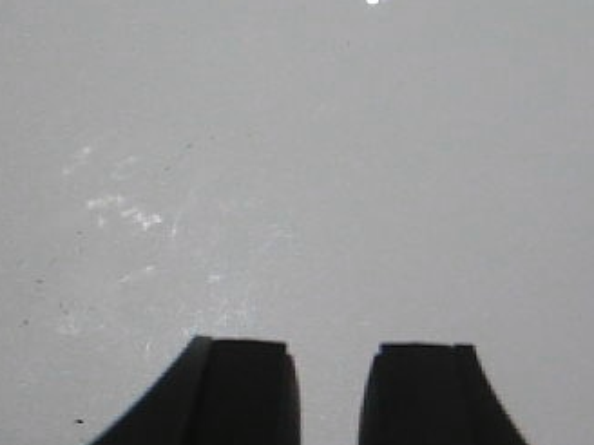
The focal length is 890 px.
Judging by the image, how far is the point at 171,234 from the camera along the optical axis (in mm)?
402

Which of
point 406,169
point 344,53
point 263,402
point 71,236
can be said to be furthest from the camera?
point 344,53

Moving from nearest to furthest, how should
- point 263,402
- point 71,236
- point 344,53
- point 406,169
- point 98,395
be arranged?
point 263,402, point 98,395, point 71,236, point 406,169, point 344,53

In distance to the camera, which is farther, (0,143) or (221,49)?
(221,49)

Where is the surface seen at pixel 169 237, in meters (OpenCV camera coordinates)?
(-0.057, 0.007, 0.401)

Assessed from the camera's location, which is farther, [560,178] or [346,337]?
[560,178]

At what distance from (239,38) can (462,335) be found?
21.7cm

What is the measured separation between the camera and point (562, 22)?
0.500 m

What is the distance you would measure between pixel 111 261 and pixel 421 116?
0.171 meters

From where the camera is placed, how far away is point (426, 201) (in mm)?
414

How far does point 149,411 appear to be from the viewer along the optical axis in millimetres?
96

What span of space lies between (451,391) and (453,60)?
1.300 ft

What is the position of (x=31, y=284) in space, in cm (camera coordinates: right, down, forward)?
(-11.2, 2.6, 38.5)

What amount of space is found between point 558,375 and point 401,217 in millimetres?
100

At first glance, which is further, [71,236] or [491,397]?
[71,236]

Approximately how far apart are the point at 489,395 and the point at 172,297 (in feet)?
0.941

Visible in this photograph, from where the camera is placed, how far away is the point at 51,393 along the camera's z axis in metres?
0.352

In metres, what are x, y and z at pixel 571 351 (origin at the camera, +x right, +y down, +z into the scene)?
(0.113, 0.053, 0.362)

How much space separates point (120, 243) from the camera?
399 millimetres

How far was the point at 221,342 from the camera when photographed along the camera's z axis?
0.114m

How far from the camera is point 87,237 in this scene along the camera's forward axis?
0.401 meters

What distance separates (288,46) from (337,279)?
0.524 ft

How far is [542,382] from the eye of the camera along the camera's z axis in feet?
1.158
